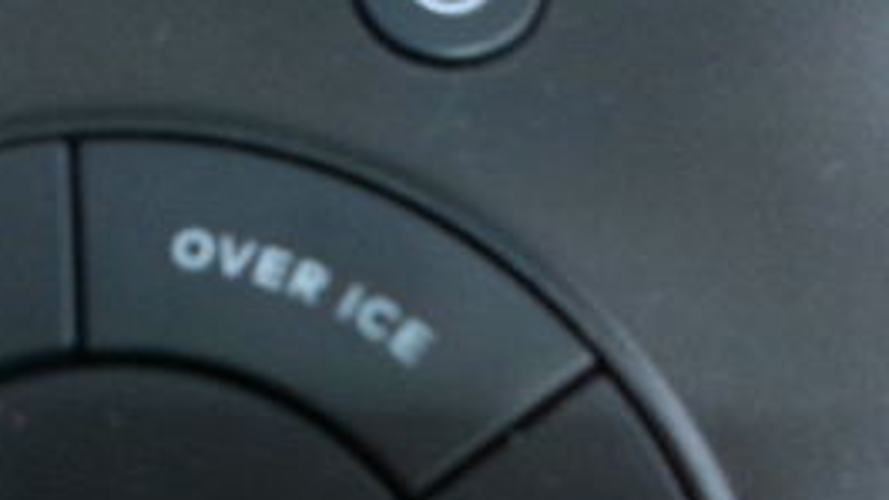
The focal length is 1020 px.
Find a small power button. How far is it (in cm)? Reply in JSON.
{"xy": [451, 11], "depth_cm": 6.4}
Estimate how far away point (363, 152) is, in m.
0.061
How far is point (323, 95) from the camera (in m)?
0.062
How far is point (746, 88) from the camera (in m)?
0.063
